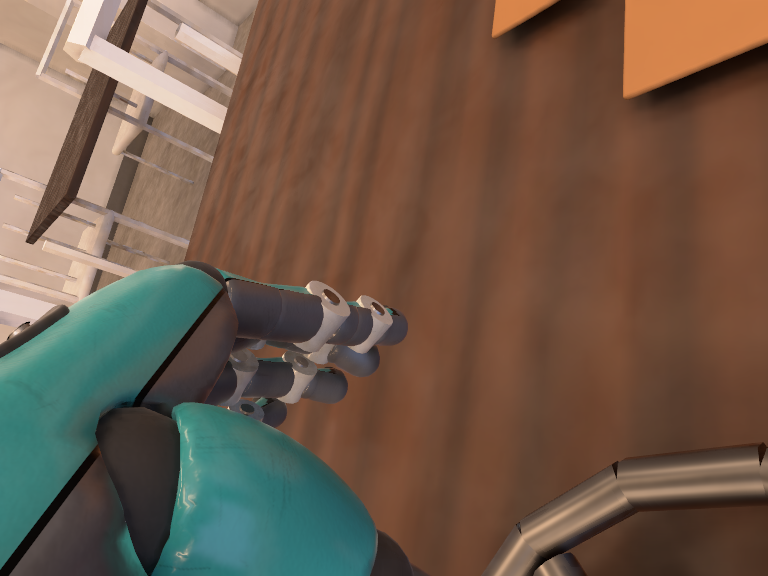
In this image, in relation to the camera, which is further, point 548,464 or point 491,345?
point 491,345

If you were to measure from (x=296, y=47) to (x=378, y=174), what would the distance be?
233mm

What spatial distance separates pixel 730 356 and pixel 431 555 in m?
0.120

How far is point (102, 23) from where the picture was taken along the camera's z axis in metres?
0.599

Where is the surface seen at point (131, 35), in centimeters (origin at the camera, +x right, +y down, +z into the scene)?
(-88.3, -88.3, 199.5)

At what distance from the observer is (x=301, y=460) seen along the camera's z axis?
2.43 inches

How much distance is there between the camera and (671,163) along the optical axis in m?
0.183

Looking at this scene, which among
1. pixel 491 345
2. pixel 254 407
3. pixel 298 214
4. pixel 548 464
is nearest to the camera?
pixel 254 407

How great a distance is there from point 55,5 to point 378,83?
372.6 cm

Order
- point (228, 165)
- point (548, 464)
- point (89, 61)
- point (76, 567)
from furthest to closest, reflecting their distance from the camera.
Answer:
point (89, 61) > point (228, 165) > point (548, 464) > point (76, 567)

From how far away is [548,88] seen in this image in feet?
0.778

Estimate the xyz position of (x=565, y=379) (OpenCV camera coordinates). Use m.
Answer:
(0.059, 0.030, 0.187)

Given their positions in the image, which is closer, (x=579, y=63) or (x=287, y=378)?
(x=287, y=378)

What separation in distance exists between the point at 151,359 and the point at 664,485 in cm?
11.0

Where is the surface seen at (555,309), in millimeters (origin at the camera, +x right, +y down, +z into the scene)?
(60, 7, 199)

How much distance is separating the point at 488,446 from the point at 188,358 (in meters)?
0.154

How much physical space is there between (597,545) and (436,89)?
22.8cm

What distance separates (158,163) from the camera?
13.587 ft

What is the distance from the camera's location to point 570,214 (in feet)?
0.680

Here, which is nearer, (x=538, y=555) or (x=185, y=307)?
(x=185, y=307)

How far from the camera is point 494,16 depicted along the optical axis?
10.39 inches

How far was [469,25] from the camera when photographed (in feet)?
0.975

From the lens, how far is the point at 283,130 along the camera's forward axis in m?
0.448
